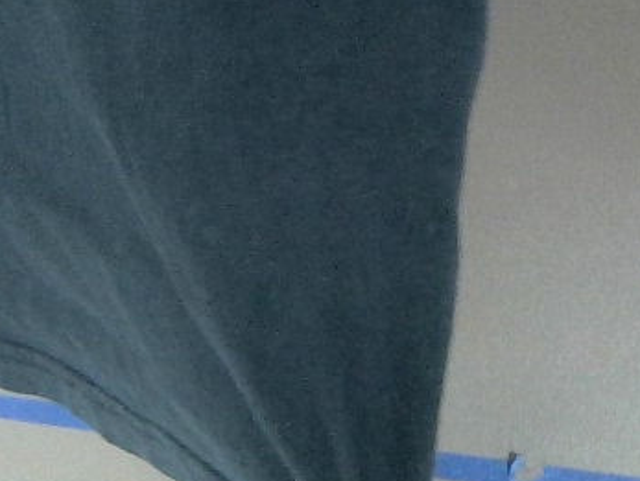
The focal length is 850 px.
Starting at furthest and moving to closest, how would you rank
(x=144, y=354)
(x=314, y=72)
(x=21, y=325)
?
(x=21, y=325) > (x=144, y=354) > (x=314, y=72)

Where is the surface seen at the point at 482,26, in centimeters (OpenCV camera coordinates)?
(4.1, -5.4, 21.4)

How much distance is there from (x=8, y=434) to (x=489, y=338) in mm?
183

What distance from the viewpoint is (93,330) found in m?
0.263

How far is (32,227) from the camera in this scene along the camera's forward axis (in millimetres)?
259

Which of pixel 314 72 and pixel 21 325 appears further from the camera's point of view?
pixel 21 325

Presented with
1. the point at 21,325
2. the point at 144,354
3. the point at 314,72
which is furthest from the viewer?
the point at 21,325

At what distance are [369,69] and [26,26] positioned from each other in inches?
3.87

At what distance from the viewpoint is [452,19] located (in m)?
0.213

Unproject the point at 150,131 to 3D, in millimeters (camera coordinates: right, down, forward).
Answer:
(-45, -29, 226)

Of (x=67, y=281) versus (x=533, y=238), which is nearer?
(x=533, y=238)

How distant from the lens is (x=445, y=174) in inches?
8.79

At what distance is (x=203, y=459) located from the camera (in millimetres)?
251

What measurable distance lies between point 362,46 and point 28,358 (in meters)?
0.156

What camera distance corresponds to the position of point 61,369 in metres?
0.281

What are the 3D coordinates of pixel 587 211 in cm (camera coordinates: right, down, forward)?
(7.1, -0.8, 22.7)

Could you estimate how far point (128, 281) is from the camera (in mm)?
244

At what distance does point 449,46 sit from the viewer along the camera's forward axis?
21.5cm

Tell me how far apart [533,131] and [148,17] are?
0.105 metres

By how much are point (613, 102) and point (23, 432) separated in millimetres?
234

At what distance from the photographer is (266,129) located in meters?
0.220

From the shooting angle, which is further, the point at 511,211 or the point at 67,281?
the point at 67,281

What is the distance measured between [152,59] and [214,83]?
0.060ft
